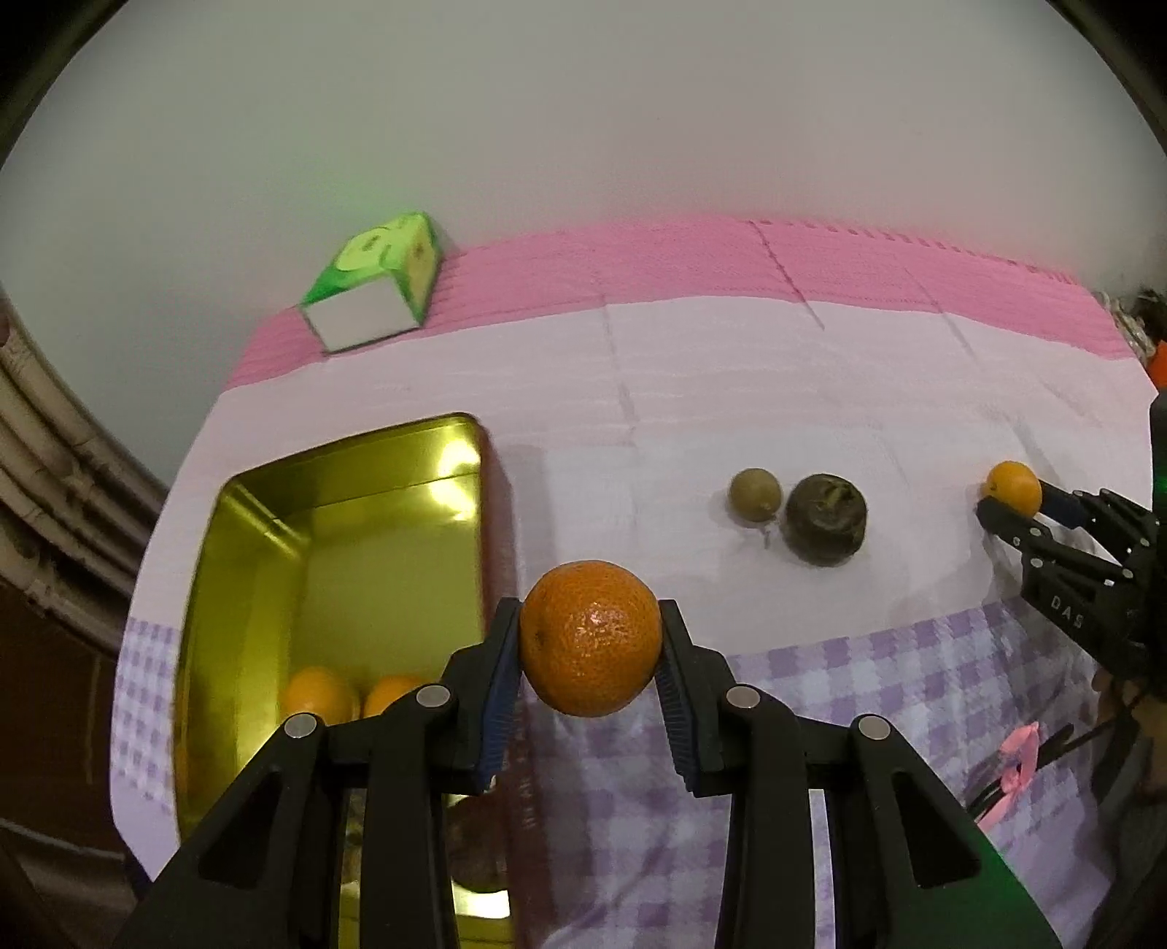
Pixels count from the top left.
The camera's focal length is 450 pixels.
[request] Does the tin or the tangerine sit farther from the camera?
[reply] tin
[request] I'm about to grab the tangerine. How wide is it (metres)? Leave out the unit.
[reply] 0.03
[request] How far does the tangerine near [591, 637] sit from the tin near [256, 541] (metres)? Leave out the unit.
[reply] 0.24
